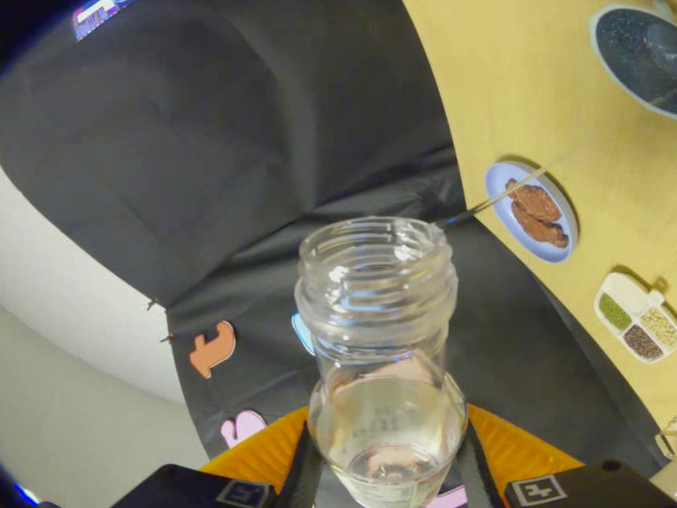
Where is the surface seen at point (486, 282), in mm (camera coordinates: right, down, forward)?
(368, 78, 720)

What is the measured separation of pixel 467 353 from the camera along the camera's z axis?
66.7 cm

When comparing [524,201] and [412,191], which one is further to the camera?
[412,191]

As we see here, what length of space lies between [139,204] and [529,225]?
988 millimetres

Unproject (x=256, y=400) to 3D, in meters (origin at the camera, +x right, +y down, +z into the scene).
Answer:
(-0.278, 0.508, 0.862)

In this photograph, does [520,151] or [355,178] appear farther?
[355,178]

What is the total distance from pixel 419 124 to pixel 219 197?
623mm

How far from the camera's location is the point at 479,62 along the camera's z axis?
1.089ft

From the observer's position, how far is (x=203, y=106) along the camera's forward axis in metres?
0.650

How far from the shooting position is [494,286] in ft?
2.319

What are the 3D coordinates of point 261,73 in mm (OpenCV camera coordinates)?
(-210, -500, 622)

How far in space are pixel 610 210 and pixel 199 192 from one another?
93.7 centimetres

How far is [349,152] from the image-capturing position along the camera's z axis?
0.860 m

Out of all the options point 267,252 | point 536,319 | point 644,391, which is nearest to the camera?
point 644,391

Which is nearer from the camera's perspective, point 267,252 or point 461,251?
point 461,251

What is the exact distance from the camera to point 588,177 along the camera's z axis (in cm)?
27.6

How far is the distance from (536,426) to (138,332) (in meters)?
1.576

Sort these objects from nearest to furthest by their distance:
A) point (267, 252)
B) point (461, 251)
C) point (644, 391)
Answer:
point (644, 391)
point (461, 251)
point (267, 252)

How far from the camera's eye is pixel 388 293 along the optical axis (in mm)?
75

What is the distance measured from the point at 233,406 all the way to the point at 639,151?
46.57 inches

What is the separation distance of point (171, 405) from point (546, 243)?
2346 millimetres

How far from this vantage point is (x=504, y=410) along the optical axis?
1.840 feet

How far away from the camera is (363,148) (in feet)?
2.818
